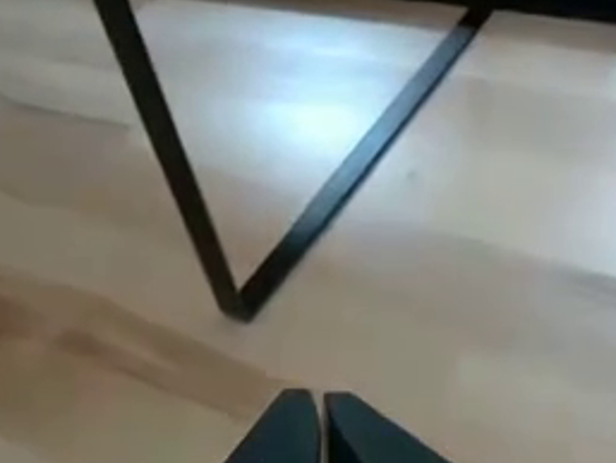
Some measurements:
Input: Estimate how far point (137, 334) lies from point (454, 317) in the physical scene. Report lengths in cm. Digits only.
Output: 10.2
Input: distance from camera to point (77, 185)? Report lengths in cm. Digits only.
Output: 32.3
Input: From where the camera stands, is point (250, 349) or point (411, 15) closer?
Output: point (250, 349)
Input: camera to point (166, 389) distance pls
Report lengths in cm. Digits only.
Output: 23.6
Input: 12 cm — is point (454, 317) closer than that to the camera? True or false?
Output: False
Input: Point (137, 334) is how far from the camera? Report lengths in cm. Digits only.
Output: 25.5
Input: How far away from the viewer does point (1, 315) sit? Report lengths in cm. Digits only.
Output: 27.3
